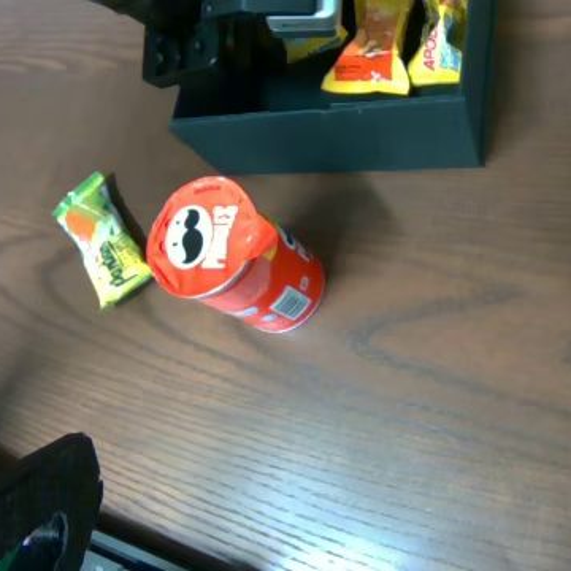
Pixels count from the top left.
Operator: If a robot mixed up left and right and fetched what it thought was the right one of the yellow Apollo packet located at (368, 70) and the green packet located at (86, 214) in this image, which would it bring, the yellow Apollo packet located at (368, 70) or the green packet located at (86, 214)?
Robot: the green packet
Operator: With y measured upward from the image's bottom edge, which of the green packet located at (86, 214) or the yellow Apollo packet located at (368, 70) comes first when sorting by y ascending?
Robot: the green packet
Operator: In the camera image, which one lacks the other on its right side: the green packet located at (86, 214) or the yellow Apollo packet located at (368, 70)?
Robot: the yellow Apollo packet
